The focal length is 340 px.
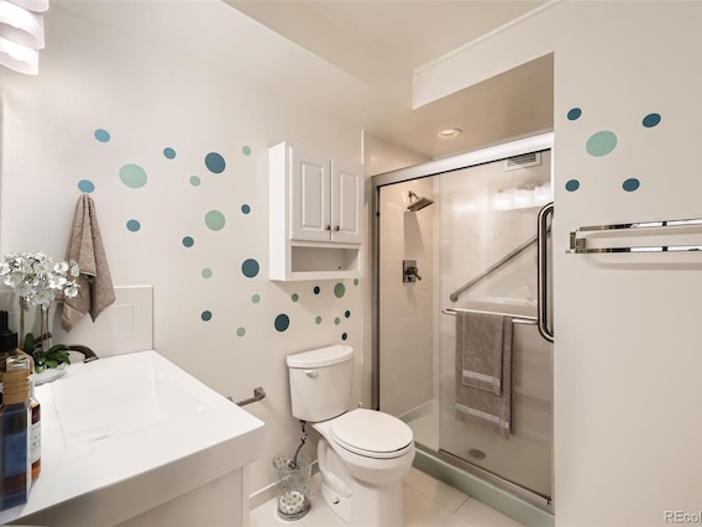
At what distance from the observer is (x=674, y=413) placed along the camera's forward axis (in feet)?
3.93

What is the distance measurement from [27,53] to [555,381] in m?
2.21

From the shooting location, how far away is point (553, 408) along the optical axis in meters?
1.60

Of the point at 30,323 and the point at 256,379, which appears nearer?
the point at 30,323

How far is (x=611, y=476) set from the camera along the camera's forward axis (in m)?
1.32

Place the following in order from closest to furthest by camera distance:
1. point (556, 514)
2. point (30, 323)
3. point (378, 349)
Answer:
point (30, 323), point (556, 514), point (378, 349)

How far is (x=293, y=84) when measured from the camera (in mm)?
1743

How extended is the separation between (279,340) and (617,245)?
1586 mm

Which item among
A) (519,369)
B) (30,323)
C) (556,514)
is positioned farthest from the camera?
(519,369)

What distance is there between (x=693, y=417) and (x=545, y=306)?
0.58 m

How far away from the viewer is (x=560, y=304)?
1.44 metres

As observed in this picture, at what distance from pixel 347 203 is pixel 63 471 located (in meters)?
1.66

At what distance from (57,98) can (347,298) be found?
1.65 metres

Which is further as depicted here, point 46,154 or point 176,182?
point 176,182

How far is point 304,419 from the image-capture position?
5.94ft

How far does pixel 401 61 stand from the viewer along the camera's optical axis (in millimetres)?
1892

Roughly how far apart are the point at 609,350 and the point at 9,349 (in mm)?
1769

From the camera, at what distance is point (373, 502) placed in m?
1.52

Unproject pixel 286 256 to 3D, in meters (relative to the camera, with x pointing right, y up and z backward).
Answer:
(-0.33, 0.03, -1.72)

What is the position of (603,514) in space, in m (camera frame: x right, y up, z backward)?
(0.99, -0.98, -1.33)

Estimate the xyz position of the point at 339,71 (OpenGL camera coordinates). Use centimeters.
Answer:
(-6, 93, -163)

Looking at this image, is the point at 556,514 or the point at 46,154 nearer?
the point at 46,154

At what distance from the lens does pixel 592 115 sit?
4.47ft
